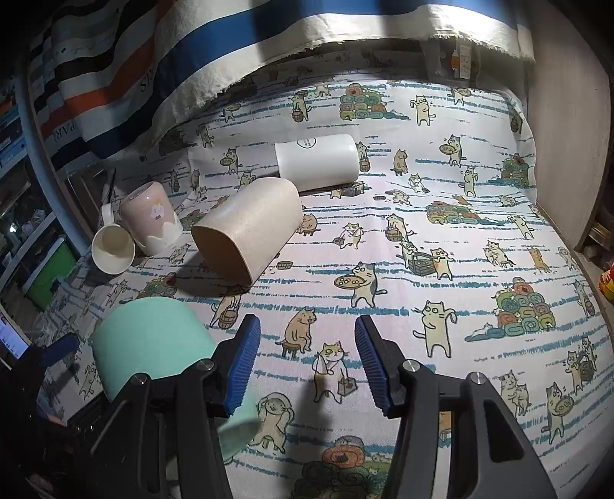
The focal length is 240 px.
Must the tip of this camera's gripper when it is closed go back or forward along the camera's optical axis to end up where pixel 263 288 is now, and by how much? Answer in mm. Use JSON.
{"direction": "forward", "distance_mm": 89}

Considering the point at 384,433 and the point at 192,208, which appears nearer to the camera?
the point at 384,433

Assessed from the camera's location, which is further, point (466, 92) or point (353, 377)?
point (466, 92)

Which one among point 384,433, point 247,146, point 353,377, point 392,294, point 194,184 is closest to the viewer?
point 384,433

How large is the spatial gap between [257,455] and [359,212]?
27.2 centimetres

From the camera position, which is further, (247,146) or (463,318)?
(247,146)

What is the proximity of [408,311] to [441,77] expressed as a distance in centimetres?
35.9

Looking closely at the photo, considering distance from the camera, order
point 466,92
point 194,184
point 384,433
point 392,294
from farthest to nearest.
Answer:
point 194,184 > point 466,92 > point 392,294 > point 384,433

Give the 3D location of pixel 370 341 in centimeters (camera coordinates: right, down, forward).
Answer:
(2.7, 3.5, 9.5)

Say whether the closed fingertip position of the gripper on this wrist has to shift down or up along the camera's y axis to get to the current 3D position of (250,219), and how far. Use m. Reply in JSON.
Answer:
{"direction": "up", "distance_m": 0.070}

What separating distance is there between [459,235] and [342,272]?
144mm

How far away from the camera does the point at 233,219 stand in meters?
0.192

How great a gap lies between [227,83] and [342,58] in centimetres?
28.4

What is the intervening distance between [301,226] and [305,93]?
228mm

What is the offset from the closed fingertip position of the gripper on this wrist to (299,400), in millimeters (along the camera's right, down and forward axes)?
(-7, 59, 10)

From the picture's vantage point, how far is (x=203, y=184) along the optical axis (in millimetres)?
430

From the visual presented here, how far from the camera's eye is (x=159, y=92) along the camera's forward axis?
0.239 m

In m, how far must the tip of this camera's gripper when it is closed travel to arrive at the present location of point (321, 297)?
0.071

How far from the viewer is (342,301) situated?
0.630 feet

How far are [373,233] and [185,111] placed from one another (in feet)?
1.044

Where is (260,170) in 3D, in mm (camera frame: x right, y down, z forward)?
(-84, -161, 401)

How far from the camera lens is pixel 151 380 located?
66mm

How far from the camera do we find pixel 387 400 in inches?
2.59

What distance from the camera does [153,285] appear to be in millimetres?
255

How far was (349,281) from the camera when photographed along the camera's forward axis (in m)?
0.206

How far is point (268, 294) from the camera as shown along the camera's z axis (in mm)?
213

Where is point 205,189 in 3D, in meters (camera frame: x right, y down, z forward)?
(-0.204, -0.139, 0.428)
